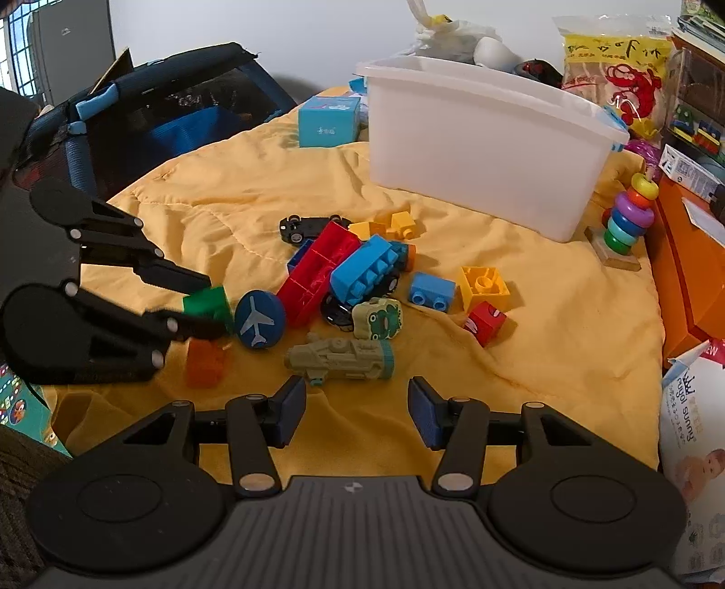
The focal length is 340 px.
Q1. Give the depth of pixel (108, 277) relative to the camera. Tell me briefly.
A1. 24.5 centimetres or so.

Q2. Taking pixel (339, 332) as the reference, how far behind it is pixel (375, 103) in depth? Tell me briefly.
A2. Something like 6.8 centimetres.

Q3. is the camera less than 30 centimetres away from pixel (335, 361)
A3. Yes

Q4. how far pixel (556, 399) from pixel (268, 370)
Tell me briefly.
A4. Just about 17.8 centimetres.

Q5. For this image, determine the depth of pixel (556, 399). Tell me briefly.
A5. Depth: 17.7 centimetres.

